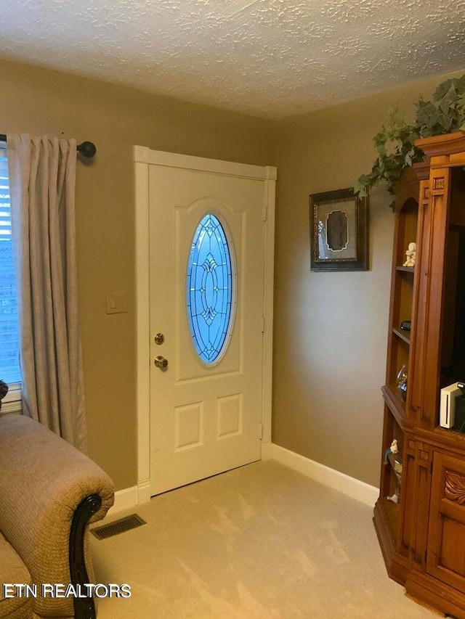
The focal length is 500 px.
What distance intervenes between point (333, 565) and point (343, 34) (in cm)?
234

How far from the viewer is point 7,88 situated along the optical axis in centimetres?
234

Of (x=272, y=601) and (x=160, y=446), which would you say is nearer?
(x=272, y=601)

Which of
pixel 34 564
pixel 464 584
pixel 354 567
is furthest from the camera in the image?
pixel 354 567

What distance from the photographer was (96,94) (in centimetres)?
259

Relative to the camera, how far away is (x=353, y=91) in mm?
2740

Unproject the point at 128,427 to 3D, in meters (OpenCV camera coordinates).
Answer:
(-0.60, 0.67, 2.88)

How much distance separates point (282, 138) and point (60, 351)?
200 centimetres

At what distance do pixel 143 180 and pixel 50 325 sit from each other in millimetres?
943

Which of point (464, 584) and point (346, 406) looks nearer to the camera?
point (464, 584)

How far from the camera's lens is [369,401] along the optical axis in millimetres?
2939

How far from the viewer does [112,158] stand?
2.68m

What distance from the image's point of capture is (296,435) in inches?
134

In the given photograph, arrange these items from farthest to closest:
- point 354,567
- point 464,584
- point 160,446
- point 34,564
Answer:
point 160,446 → point 354,567 → point 464,584 → point 34,564

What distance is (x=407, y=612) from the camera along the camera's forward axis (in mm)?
2070

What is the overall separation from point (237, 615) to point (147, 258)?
1791 mm

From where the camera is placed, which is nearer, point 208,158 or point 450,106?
point 450,106

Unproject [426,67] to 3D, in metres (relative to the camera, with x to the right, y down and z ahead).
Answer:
(0.91, -1.14, 2.37)

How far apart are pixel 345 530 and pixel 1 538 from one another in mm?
1717

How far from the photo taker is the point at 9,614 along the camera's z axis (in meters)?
1.53

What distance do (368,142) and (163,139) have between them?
116 cm

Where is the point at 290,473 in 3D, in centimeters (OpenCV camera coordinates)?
(39, 109, 336)

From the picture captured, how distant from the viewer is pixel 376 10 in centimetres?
182
